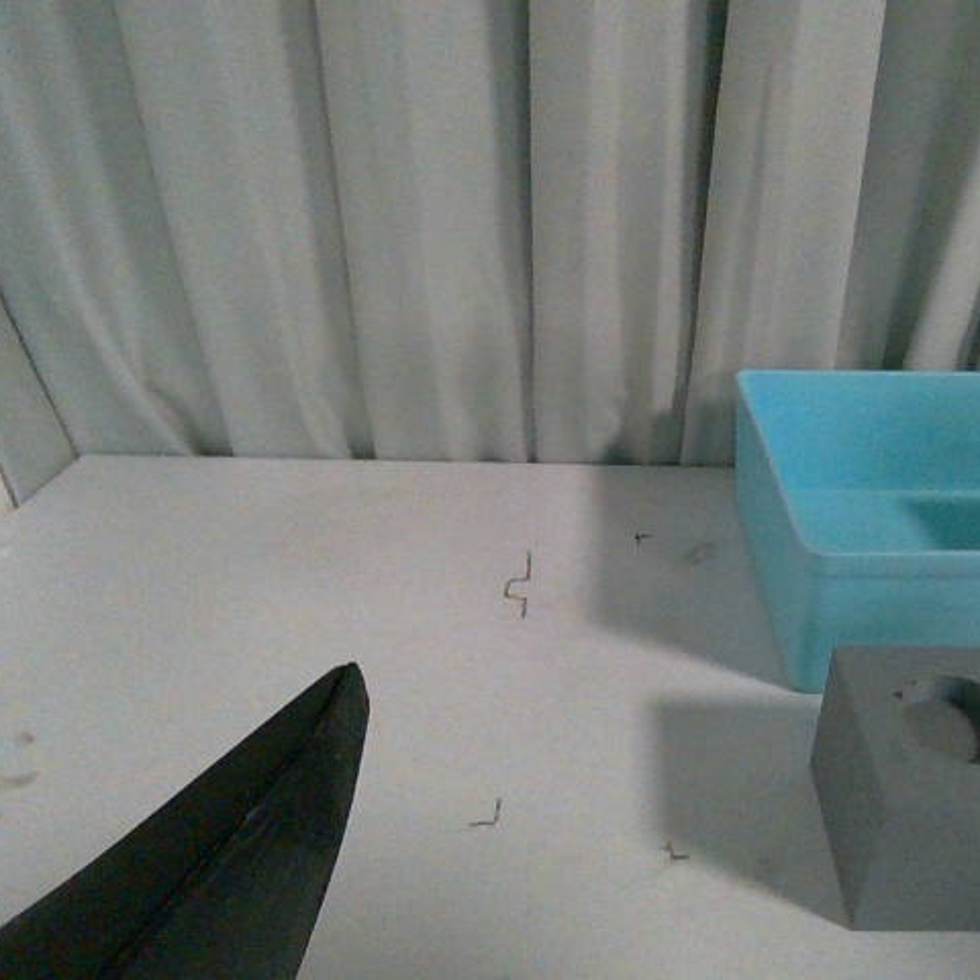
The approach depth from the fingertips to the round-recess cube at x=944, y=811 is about 12.4cm.
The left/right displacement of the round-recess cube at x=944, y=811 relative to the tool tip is 11.5cm to the right.
